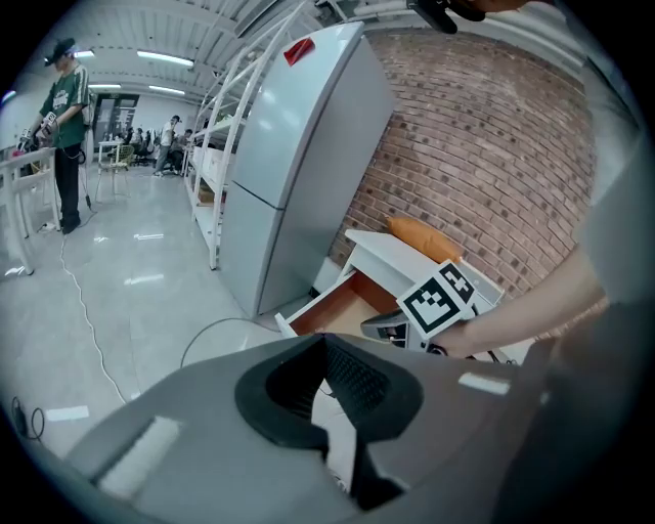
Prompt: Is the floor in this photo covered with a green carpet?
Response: No, the floor is smooth, shiny and pale grey.

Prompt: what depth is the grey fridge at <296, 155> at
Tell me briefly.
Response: Close to 45.8 centimetres.

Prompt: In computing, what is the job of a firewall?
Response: A firewall monitors network traffic and blocks connections that its rules don't allow.

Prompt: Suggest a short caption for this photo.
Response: Reaching toward an open drawer in a busy, brightly lit workspace.

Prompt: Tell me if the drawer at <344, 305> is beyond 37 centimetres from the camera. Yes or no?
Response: Yes

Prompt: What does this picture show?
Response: A fisheye view of a bright indoor workspace shows an arm holding a device with black-and-white square markers by an open drawer, with a tall fridge, a brick-patterned wall and people in the background.

